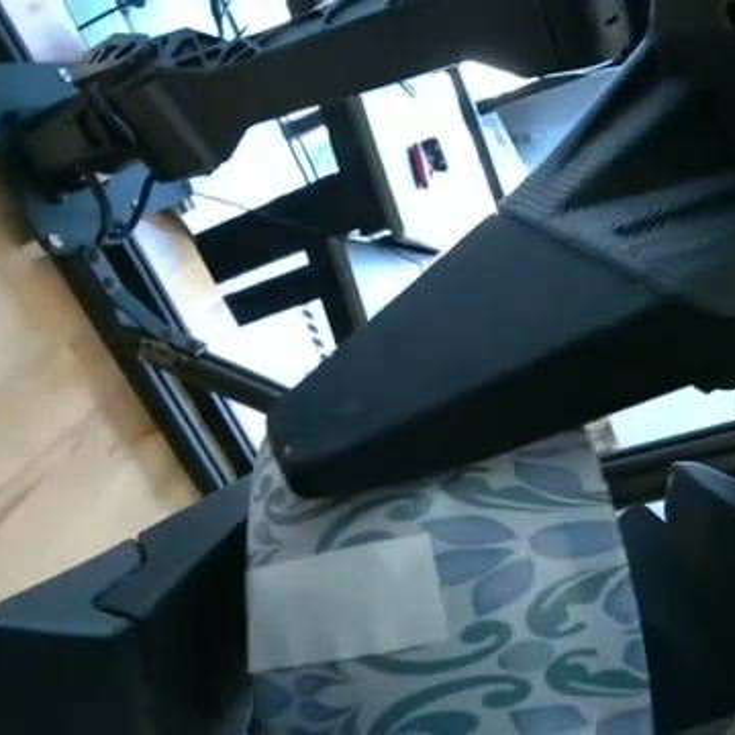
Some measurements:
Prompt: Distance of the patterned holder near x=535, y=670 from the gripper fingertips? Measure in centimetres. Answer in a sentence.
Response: Measured at the fingertips, my distance to the patterned holder near x=535, y=670 is 5.0 centimetres.

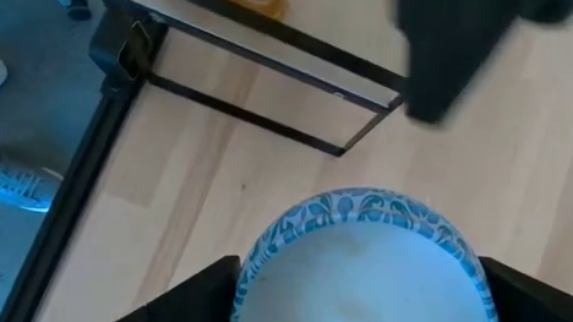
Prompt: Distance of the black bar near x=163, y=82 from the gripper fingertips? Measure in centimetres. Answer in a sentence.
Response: Measured at the fingertips, my distance to the black bar near x=163, y=82 is 35.3 centimetres.

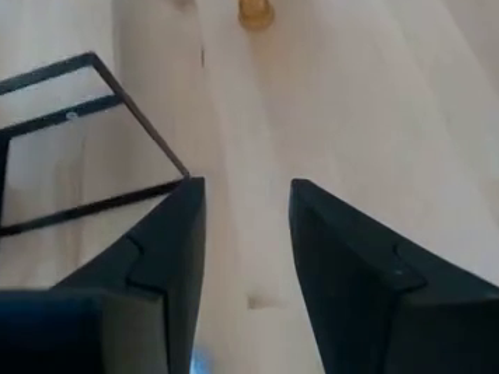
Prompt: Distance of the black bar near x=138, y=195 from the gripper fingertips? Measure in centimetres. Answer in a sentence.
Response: Measured at the fingertips, my distance to the black bar near x=138, y=195 is 32.3 centimetres.

